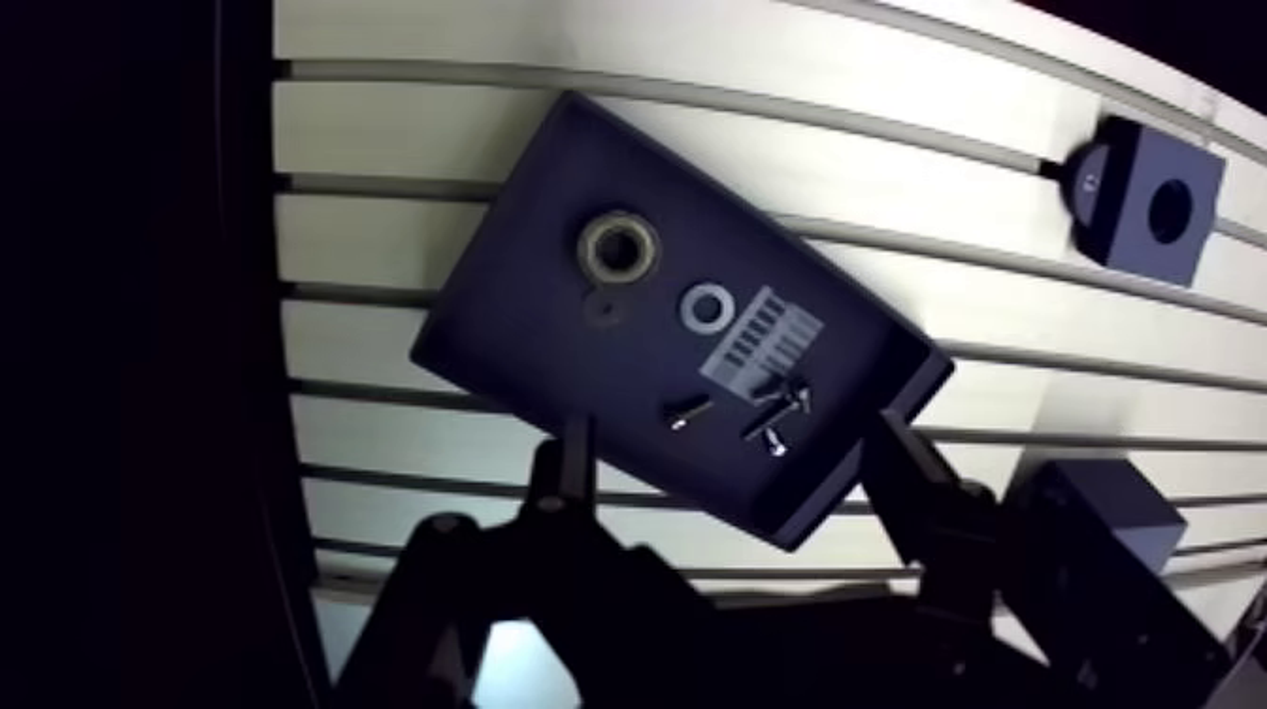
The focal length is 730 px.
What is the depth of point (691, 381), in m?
0.327
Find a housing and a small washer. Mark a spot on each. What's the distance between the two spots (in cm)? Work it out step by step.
Housing: at (1145, 197), depth: about 27.4 cm
Small washer: at (711, 304), depth: about 31.1 cm
Offset in the image plane: about 22.4 cm
Depth offset = 31.1 - 27.4 = 3.7 cm
Distance = sqrt(offset in the image plane^2 + depth offset^2) = sqrt(22.4^2 + 3.7^2) = 22.7 cm
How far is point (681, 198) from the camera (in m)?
0.293
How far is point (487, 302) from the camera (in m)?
0.307
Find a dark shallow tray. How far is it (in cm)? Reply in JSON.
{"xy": [564, 227], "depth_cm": 29.5}
